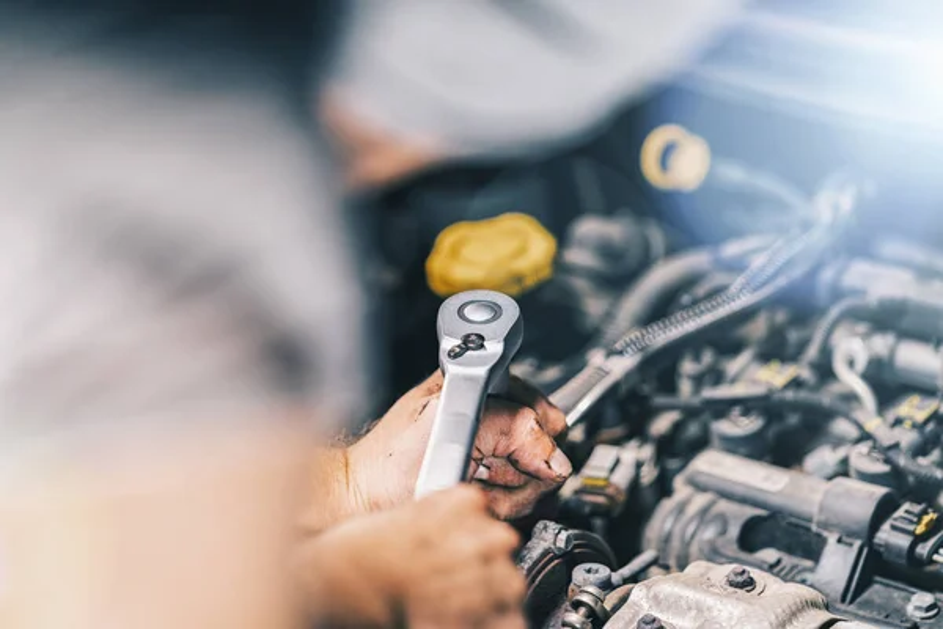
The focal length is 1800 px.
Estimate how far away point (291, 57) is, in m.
0.86
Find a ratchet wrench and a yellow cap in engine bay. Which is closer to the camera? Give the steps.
Ratchet wrench: at (467, 378), depth ~ 86.7 cm
Yellow cap in engine bay: at (491, 255), depth ~ 120.8 cm
Depths: 86.7 < 120.8
Closer: ratchet wrench
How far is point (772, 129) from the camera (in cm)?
123.3
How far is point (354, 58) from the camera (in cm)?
94.8
